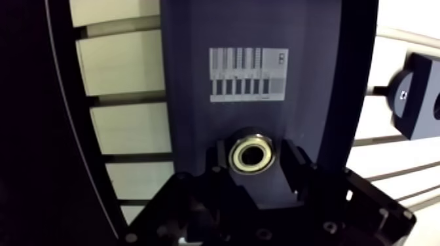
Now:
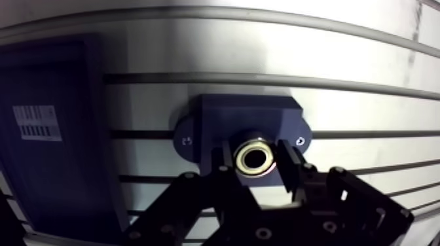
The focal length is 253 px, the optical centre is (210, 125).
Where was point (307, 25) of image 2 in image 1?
out of view
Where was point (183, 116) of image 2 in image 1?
[399, 73]
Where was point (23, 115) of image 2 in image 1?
[227, 63]
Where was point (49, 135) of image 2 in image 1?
[265, 93]
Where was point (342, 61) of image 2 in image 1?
out of view
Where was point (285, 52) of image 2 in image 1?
out of view
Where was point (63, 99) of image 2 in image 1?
[305, 41]
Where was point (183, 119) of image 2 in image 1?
[403, 74]
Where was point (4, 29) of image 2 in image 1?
out of view
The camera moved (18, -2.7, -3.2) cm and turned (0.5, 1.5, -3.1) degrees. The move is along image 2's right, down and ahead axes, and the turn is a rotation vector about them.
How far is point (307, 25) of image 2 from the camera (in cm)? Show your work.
In image 1: out of view, so can't triangulate
Depth: about 17.4 cm
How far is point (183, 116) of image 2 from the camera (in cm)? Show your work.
In image 1: (399, 73)
Lens distortion: too large to triangulate
Depth: about 20.1 cm
